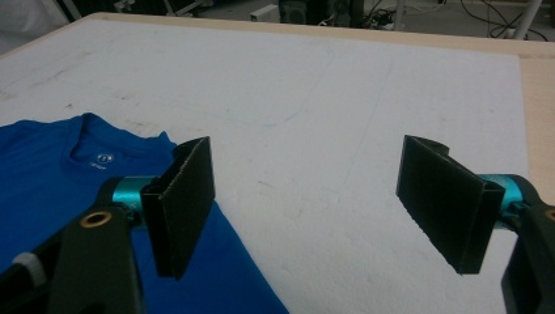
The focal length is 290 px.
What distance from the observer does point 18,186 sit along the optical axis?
26.9cm

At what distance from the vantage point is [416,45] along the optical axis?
0.357m

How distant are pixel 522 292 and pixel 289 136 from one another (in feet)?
0.713

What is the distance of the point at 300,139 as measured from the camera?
266 millimetres

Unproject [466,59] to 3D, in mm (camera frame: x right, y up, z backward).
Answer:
(215, 110, -320)

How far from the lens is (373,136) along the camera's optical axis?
0.254 meters

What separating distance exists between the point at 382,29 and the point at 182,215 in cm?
199.3

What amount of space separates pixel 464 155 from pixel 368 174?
0.079 metres

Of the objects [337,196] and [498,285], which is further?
[337,196]

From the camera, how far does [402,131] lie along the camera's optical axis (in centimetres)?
25.4

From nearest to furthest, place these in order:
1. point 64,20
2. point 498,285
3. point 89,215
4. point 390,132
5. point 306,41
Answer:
point 89,215
point 498,285
point 390,132
point 306,41
point 64,20

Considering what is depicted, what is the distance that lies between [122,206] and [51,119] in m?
0.375

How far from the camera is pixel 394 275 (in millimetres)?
171

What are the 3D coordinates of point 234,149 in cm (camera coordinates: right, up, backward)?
(-3.9, 0.6, -26.8)

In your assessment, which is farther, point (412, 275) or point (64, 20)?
point (64, 20)

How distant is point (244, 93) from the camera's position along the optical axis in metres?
0.333

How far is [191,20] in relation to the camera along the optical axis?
0.536 metres

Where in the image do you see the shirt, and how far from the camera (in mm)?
(58,183), 265 mm
